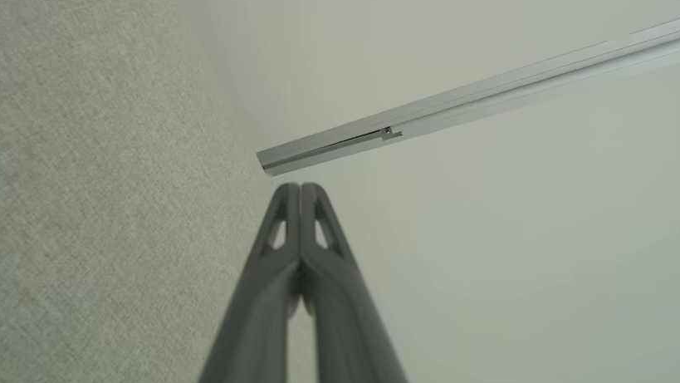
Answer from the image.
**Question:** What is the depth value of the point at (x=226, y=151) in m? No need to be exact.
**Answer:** Somewhere near 0.35 meters.

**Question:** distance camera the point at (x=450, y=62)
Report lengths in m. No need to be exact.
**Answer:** 0.66 meters.

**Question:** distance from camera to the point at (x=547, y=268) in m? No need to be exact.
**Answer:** Somewhere near 0.86 meters.

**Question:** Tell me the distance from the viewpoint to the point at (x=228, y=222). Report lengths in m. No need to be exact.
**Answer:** The camera is 0.32 meters from the point at (x=228, y=222).

